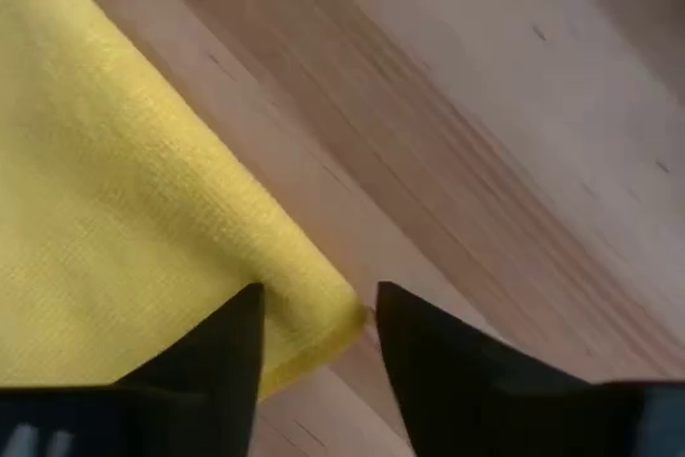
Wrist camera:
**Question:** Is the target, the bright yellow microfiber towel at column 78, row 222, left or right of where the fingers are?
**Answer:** left

